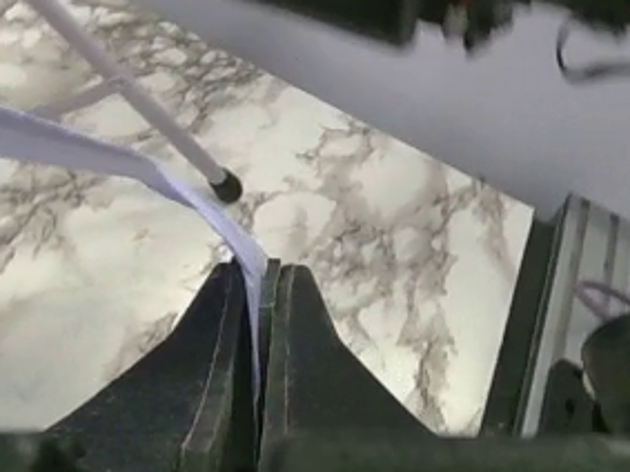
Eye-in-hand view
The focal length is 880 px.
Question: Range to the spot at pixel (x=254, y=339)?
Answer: 11 cm.

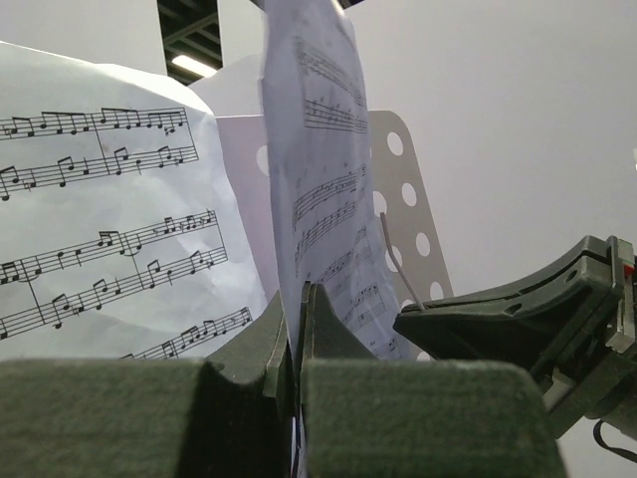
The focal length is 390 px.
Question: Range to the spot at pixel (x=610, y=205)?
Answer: 44 cm.

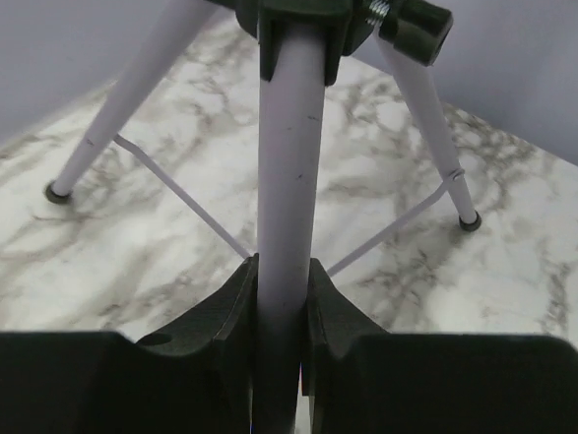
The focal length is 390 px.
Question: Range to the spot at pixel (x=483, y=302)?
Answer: 33 cm.

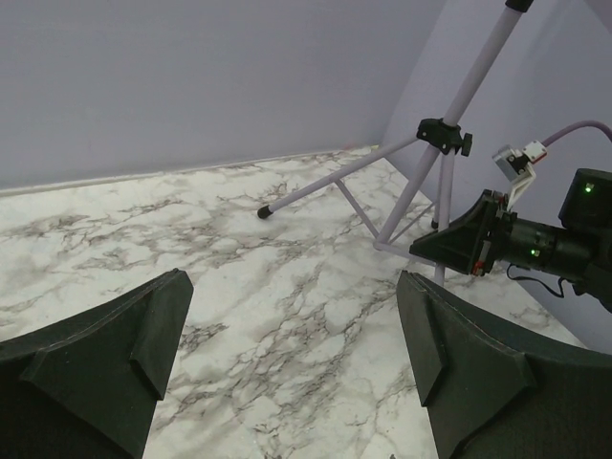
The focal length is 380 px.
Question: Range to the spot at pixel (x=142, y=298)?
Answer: 11 cm.

